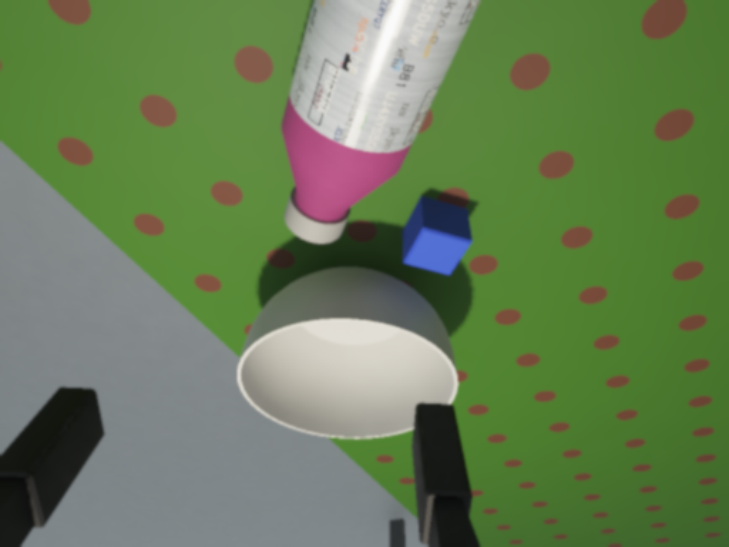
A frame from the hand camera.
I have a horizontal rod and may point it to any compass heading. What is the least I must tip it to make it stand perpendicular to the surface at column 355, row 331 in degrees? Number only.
90
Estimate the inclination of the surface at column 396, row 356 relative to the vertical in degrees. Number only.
38
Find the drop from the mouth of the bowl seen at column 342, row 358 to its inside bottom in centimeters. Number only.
5.8
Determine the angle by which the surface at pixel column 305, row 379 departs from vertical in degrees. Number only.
23
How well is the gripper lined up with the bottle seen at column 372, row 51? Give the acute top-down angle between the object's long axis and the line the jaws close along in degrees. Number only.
73
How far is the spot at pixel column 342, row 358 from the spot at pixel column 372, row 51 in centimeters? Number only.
24.3
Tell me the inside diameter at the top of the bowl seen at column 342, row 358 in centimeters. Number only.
12.3
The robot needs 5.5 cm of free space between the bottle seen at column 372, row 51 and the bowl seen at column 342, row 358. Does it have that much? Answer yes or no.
no
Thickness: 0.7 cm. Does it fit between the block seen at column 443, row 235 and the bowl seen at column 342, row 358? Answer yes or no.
yes
